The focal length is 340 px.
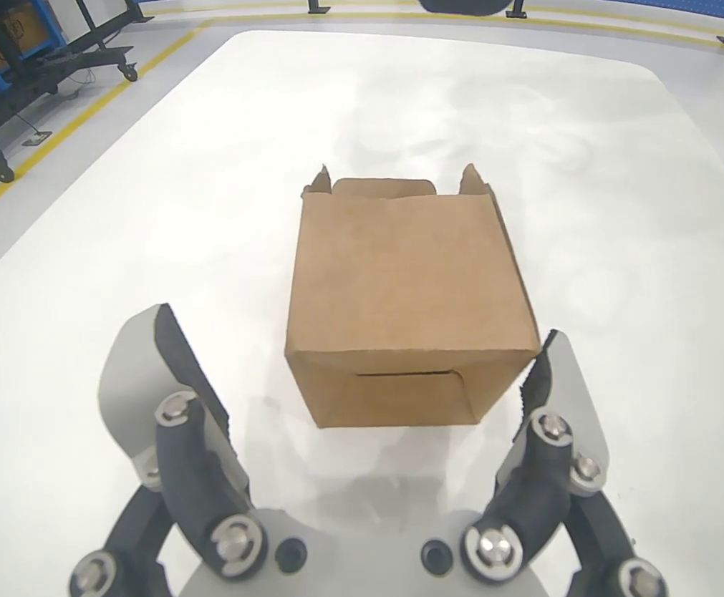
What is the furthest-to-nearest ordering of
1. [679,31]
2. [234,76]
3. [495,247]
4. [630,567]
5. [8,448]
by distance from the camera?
[679,31] > [234,76] > [8,448] > [495,247] > [630,567]

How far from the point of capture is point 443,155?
310 mm

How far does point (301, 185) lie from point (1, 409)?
0.242m

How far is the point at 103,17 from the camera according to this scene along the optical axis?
252.8 centimetres

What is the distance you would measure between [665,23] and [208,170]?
3.480m

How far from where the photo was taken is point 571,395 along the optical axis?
8.9 cm

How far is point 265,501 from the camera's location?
0.146 m

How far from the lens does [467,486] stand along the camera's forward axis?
149 millimetres

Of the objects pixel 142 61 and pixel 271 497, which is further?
pixel 142 61

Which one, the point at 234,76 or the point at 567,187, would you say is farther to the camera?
the point at 234,76

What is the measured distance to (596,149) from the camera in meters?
0.317

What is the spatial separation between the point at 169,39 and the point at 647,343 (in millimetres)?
3302

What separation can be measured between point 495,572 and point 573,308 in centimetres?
19.7

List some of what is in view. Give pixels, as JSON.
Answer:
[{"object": "carton", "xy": [402, 295]}]

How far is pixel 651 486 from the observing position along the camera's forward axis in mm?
146

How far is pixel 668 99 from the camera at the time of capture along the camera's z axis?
38.9cm

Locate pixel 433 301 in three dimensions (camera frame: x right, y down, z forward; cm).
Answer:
(2.4, 0.1, 11.4)

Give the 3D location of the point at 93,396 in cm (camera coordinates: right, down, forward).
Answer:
(-14.5, 5.2, 17.8)
